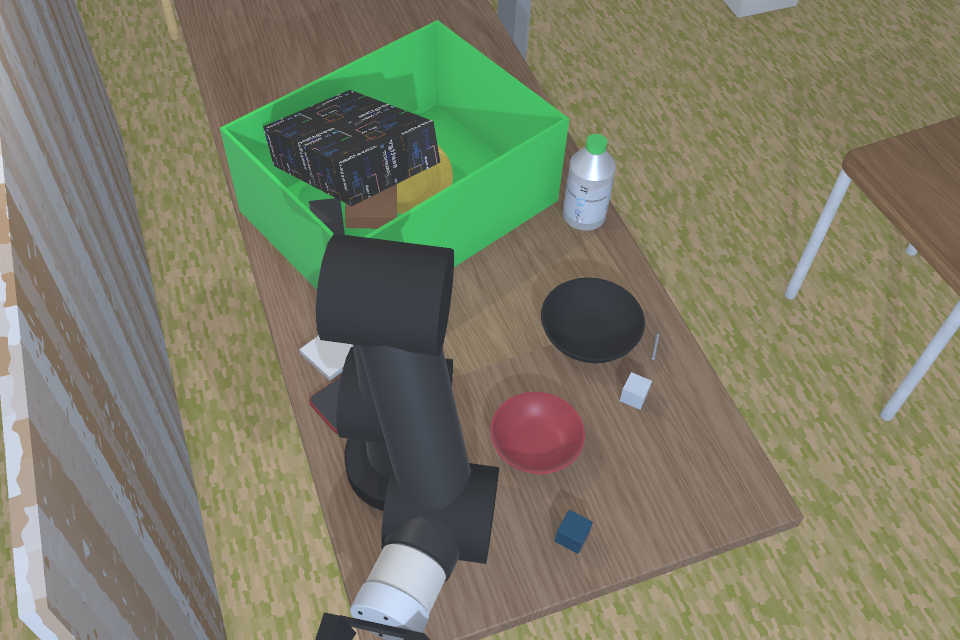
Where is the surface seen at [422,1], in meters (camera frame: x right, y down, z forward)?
(-0.110, -0.610, 1.833)

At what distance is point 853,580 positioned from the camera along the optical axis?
194.2 cm

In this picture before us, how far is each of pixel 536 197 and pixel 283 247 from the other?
1.280 feet

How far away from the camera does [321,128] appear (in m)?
1.35

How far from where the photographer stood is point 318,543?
76.81 inches

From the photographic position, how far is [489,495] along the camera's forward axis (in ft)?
3.38

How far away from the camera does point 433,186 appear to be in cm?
146.6

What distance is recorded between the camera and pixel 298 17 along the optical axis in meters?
1.79

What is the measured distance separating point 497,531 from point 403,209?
19.92 inches

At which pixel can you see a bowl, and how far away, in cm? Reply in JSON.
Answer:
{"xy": [592, 320], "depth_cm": 137.9}

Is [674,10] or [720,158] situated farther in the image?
[674,10]

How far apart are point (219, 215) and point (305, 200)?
3.486 ft

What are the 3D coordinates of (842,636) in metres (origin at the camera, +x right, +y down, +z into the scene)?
(0.709, 0.619, 1.872)

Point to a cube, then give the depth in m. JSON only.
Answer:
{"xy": [573, 531], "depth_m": 1.150}

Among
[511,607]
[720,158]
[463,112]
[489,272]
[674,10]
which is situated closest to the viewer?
[511,607]

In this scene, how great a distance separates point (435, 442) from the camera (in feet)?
3.23

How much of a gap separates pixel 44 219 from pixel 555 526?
27.81 inches

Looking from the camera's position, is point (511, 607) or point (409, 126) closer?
point (511, 607)

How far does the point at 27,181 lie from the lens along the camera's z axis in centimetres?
105.9
